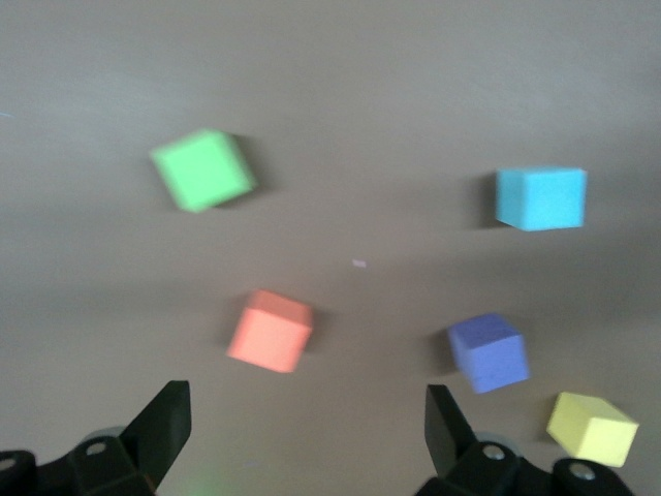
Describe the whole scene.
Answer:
Several colored blocks are spread out on a plain gray surface, seen from above. Two black gripper fingers reach in from the bottom edge, and none of the blocks is being held.
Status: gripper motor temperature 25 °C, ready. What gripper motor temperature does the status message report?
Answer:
The gripper motor temperature is 25 °C.
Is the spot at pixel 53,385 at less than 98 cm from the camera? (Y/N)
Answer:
Y
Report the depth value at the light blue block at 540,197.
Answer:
39.3 cm
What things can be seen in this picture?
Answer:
There are green, light blue, orange-red, blue-purple and yellow blocks, a tiny pale speck, and two black gripper fingers on a gray surface.
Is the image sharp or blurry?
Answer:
Blurry
